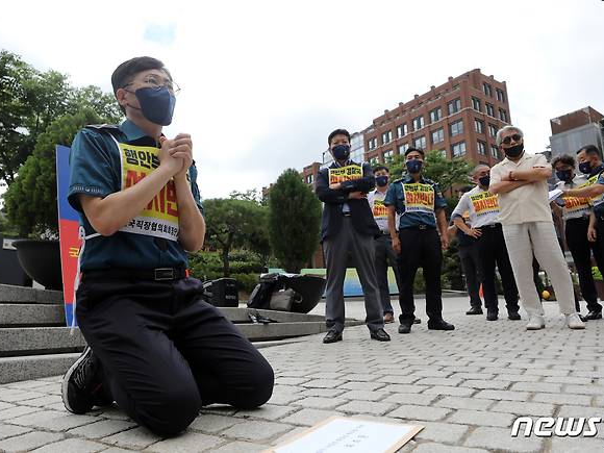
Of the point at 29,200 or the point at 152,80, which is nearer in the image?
the point at 152,80

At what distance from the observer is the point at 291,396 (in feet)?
8.20

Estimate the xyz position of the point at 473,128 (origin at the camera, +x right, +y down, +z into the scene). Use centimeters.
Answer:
(2096, -1197, 5404)

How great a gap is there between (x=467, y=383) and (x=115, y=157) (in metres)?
2.31

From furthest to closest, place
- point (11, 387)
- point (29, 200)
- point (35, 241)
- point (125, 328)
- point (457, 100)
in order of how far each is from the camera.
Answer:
point (457, 100) > point (29, 200) > point (35, 241) > point (11, 387) > point (125, 328)

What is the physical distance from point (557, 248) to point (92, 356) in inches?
193

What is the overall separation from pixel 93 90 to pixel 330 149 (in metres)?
26.7

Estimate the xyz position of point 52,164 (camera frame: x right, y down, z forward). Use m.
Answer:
(-3.52, -0.88, 6.37)

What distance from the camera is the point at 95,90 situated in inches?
1082

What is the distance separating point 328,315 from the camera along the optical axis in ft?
17.4

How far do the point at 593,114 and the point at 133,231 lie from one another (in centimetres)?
7073

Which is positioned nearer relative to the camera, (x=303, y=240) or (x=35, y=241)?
(x=35, y=241)

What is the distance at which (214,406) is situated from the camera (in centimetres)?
236

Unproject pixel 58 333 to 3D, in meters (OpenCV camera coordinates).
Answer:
(-2.12, 0.93, 3.92)

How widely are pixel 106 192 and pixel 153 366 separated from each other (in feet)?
2.87

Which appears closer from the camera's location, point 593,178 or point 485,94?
point 593,178

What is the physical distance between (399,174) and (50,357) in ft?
103

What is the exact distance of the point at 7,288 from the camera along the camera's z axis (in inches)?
215

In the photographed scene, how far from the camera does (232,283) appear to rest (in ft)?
23.7

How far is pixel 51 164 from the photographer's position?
6366mm

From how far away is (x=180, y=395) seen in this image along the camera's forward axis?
1836 mm

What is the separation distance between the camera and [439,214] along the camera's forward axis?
6191mm

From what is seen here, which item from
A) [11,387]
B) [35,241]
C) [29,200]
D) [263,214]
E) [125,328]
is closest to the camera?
[125,328]
